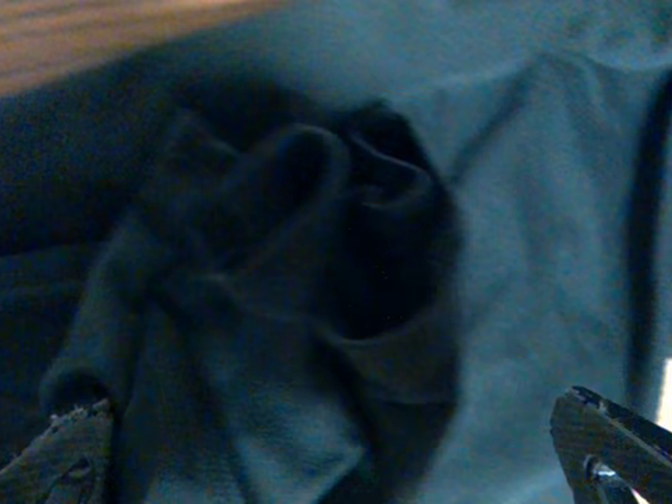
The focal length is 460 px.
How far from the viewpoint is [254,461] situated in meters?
0.124

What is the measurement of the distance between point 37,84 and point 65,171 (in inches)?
1.02

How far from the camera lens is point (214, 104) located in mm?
143

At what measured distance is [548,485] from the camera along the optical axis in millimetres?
155

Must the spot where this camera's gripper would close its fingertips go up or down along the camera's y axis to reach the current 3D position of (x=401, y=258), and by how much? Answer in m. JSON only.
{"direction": "up", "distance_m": 0.032}

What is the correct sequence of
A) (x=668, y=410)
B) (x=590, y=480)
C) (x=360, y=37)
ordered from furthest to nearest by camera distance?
(x=668, y=410) → (x=360, y=37) → (x=590, y=480)

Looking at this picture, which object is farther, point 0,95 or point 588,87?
point 588,87

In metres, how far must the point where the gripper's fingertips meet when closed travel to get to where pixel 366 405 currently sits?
0.050

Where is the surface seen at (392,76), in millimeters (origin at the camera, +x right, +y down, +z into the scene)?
(19, -60, 156)

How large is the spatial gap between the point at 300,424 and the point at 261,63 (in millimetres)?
112

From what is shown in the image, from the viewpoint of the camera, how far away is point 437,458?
0.463 feet

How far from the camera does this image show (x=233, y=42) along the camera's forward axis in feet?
0.472

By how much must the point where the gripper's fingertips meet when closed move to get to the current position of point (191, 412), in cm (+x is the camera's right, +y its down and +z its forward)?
(-3.9, 0.9, 2.7)

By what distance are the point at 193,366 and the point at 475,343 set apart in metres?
0.090

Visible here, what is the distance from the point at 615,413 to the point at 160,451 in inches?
4.08

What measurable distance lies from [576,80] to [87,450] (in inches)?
7.83

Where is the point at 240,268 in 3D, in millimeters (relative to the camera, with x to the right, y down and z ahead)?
(-28, 5, 134)

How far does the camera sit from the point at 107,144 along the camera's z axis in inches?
5.32

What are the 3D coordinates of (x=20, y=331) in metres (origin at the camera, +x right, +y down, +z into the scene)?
(-0.087, 0.022, 0.126)

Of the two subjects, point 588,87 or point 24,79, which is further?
point 588,87

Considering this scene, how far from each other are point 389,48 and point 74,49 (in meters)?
0.099

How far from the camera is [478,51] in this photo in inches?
6.49

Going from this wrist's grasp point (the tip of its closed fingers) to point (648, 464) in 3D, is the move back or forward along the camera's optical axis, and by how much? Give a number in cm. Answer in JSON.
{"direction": "back", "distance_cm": 2.7}

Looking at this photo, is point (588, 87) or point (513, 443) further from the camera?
point (588, 87)

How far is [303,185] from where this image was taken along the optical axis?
144mm

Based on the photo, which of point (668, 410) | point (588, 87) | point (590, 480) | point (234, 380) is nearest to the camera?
point (590, 480)

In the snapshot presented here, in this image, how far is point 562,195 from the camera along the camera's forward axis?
173 millimetres
